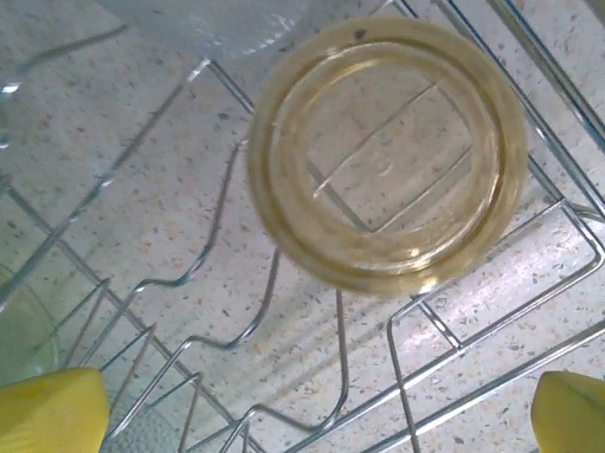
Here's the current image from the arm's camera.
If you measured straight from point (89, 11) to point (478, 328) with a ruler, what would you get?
22.2 centimetres
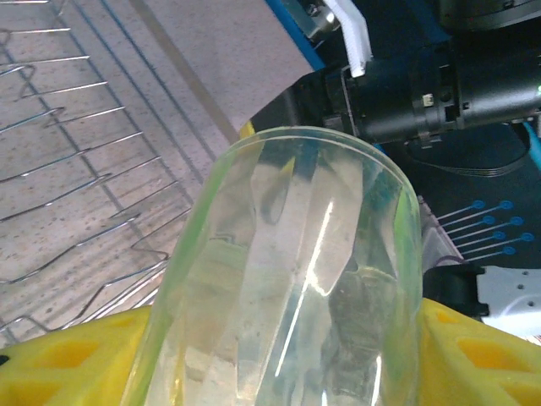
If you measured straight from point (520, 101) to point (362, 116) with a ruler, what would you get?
8.4 centimetres
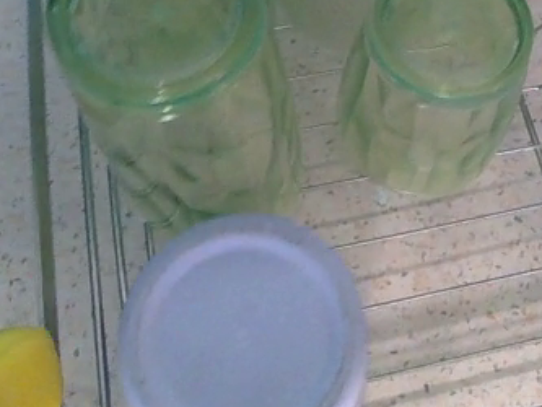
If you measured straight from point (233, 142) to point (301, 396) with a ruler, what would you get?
8.3 centimetres
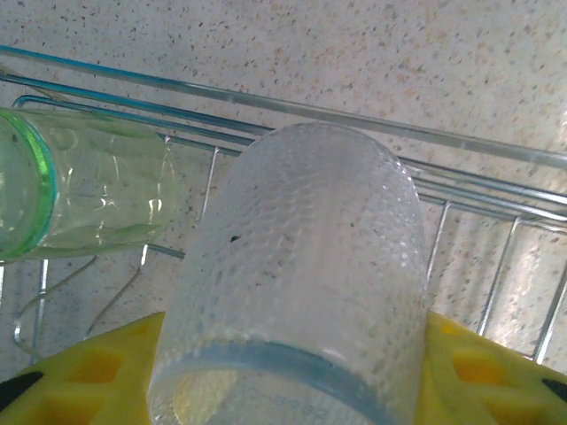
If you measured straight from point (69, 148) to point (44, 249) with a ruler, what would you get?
3.9 centimetres
